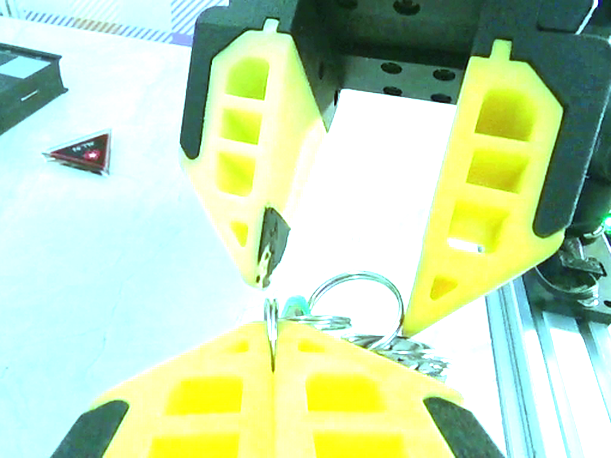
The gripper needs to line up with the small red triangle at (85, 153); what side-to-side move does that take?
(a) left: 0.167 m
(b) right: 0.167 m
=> a
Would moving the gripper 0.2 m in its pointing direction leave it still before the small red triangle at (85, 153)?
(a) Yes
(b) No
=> a
